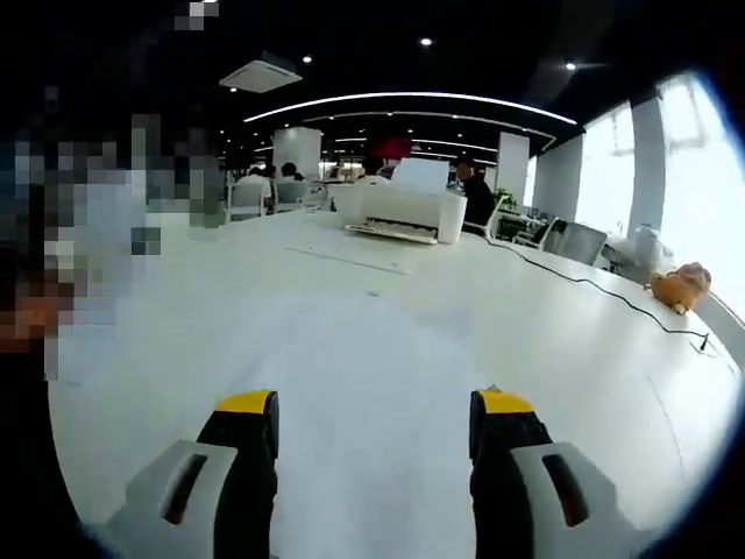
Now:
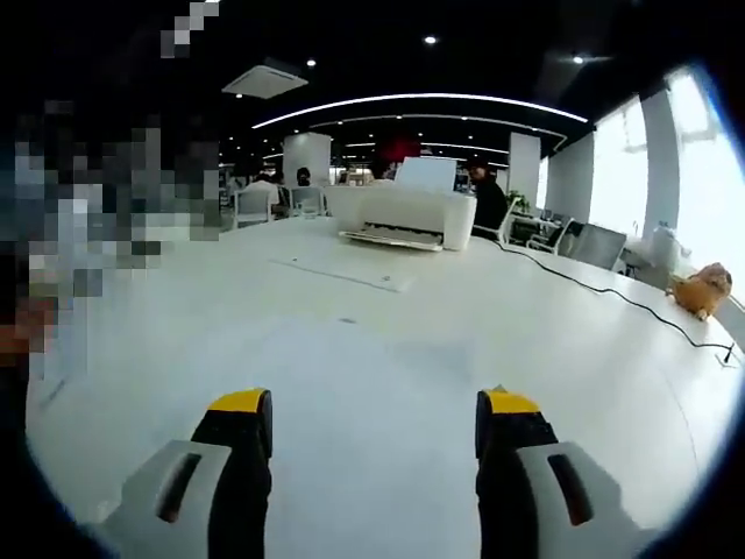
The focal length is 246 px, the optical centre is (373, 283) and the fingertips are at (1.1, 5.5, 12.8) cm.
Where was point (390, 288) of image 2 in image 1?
[398, 272]
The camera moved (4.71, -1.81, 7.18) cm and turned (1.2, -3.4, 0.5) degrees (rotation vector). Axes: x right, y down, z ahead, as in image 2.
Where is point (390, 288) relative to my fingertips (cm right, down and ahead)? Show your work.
Match in image 1: (398, 272)
Lens distortion: small
Corrected for the turn = (398, 272) rotated by (-1.2, 3.4, -0.5) degrees = (413, 277)
Parallax in x = 413 - 390 = 23 px
Pixels from centre = 413 - 373 = 40 px
Depth = (focal length × move right - pixels from centre × move ahead) / parallax = (246 × 4.71 - 40 × 7.18) / 23 = (1158.66 - 287.2) / 23 = 871.46 / 23 = 37.9 cm
Right of the camera = (x - centre x) × depth / focal length = (390 - 373) × 37.9 / 246 = 2.6 cm
Down from the camera = (y - centre y) × depth / focal length = (288 - 283) × 37.9 / 246 = 0.8 cm
From the fingertips = (right, down, depth) - fingertips = (2.6, 0.8, 37.9) - (1.1, 5.5, 12.8) = (1.5, -4.7, 25.1) cm
Is that point where the fingertips would close? no
